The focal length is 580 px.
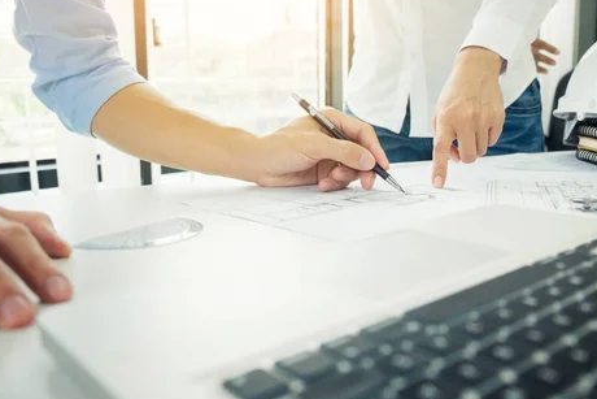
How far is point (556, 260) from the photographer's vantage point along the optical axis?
362mm

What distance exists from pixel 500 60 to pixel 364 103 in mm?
407

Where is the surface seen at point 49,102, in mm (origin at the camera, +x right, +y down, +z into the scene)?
(-346, -136, 826)

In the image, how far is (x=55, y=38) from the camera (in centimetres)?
76

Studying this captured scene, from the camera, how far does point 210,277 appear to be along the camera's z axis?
1.29ft

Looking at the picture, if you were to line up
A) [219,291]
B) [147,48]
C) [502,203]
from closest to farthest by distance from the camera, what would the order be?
[219,291] < [502,203] < [147,48]

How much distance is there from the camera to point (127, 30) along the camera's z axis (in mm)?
1699

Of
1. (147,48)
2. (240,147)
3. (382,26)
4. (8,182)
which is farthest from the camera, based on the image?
(8,182)

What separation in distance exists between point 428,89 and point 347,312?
0.95 meters

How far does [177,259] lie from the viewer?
448mm

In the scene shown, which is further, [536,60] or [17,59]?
[17,59]

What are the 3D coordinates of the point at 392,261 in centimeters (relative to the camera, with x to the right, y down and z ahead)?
(7, 4, 41)

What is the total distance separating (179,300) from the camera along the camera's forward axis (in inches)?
13.6

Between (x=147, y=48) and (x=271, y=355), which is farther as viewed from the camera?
(x=147, y=48)

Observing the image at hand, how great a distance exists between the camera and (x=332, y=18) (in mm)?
2209

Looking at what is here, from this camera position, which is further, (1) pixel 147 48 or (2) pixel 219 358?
(1) pixel 147 48

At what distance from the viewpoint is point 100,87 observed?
2.50ft

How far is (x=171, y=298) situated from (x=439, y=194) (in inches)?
17.3

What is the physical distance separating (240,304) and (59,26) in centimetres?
57

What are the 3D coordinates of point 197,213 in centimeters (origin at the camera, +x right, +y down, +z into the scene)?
(-11, 2, 62)

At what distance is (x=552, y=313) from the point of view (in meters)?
0.27

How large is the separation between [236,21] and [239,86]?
239 mm

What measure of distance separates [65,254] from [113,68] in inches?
15.4
